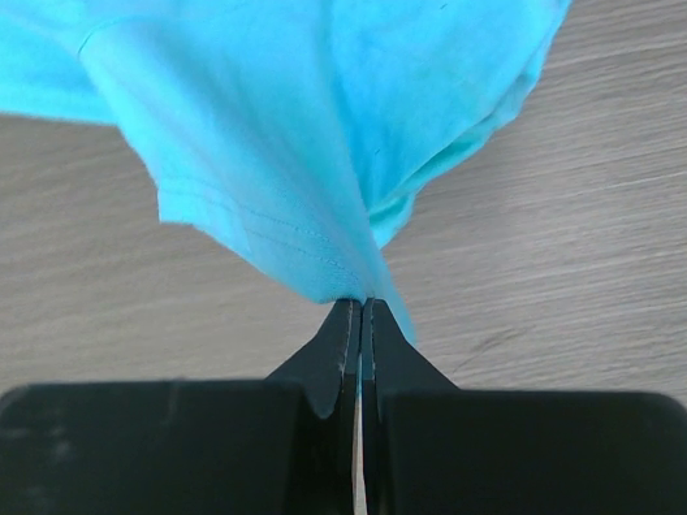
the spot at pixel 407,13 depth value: 23.2 cm.
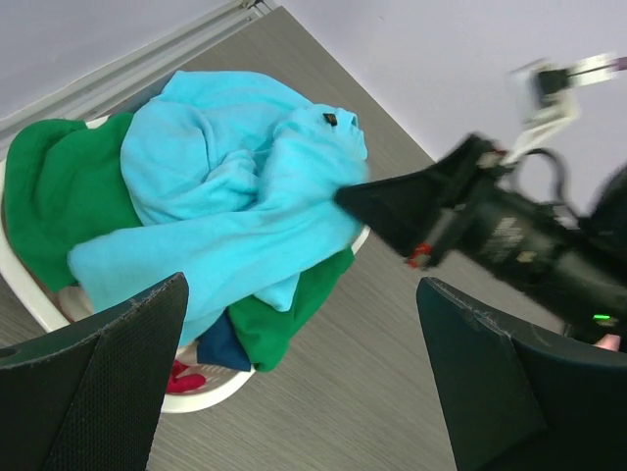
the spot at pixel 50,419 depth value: 7.0 cm.
